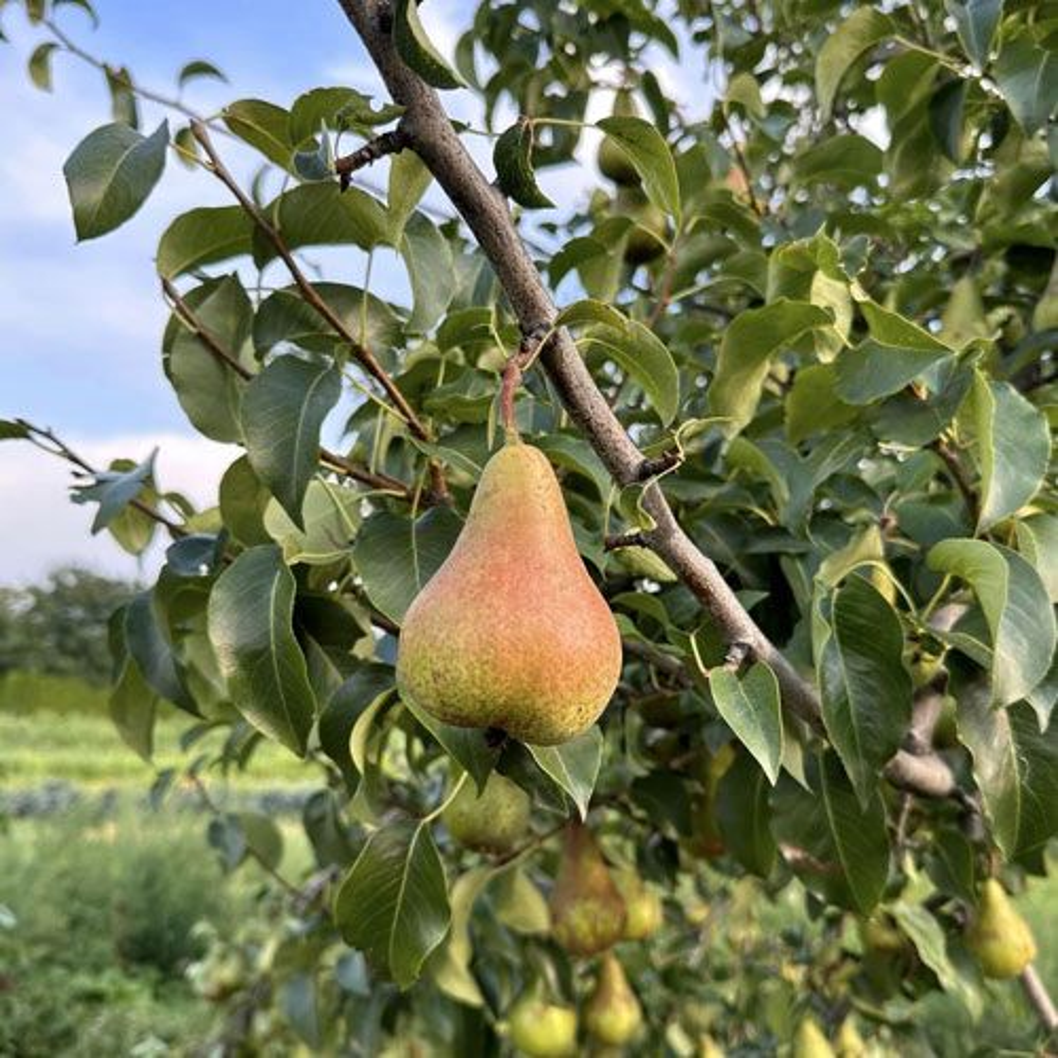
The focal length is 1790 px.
I need the length of the ripe pear located at column 513, row 616. Measure in inches.
3.5
What is the true length of the green leaf located at column 862, row 680, not its size in pixels in inches?
3.2
What's the grasp width for the green leaf located at column 862, row 680 in inches?
1.2
how wide would u say the ripe pear located at column 513, row 616 is
Measure in inches.
2.4
